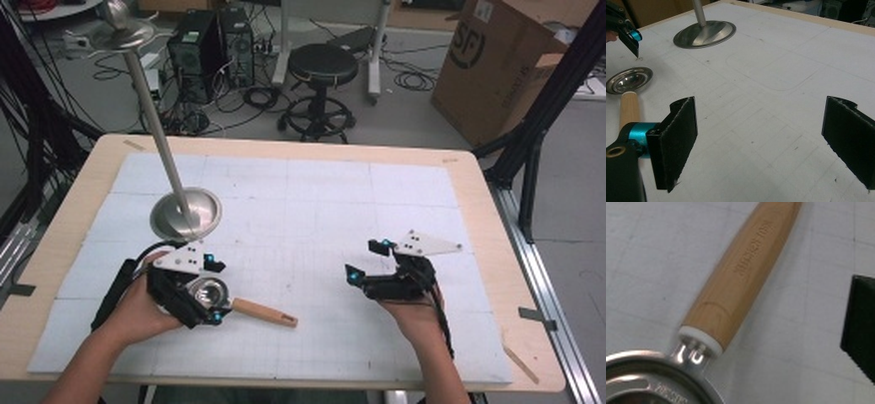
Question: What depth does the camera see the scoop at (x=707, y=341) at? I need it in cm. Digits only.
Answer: 13.5

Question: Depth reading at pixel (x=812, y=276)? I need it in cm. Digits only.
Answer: 18.4

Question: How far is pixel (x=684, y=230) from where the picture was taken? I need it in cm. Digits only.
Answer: 18.0

